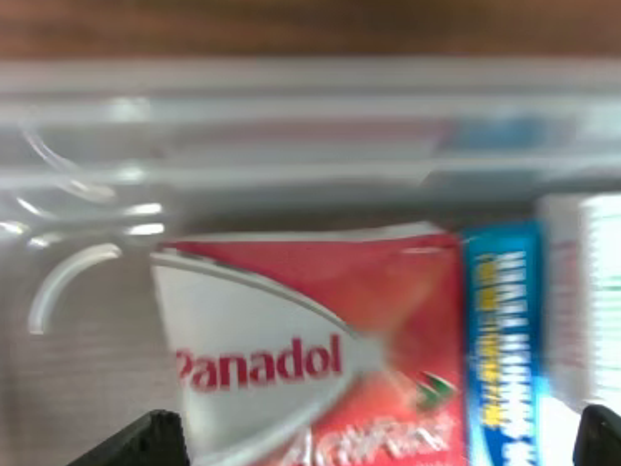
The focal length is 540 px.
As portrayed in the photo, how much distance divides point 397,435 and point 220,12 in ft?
0.42

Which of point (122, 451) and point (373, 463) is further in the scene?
point (373, 463)

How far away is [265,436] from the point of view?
4.56 inches

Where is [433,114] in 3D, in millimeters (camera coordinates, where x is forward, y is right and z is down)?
(166, 38, -37)

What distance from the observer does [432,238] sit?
12.8 centimetres

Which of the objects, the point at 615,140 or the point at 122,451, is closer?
the point at 122,451

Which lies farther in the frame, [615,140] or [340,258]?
[615,140]

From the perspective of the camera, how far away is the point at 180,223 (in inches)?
6.27

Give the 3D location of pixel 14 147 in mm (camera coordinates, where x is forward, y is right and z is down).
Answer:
(158, -81, -23)

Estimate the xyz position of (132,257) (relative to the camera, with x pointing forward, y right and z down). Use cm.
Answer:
(15.7, -4.9, 0.7)

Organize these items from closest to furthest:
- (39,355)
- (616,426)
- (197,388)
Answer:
(616,426) < (197,388) < (39,355)

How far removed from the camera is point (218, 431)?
4.54 inches

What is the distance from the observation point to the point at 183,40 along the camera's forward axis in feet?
0.53

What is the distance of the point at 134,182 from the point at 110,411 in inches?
2.55

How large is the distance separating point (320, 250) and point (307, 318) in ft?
0.05

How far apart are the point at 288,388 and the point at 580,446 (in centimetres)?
6.0

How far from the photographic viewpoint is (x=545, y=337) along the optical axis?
0.13 m

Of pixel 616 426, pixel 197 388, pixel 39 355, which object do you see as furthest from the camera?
pixel 39 355

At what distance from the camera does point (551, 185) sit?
0.17 metres

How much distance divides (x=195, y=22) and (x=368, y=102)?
0.181ft

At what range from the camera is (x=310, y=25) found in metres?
0.17

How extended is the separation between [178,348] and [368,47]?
10.5cm

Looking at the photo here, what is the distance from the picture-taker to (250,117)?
16.2 cm
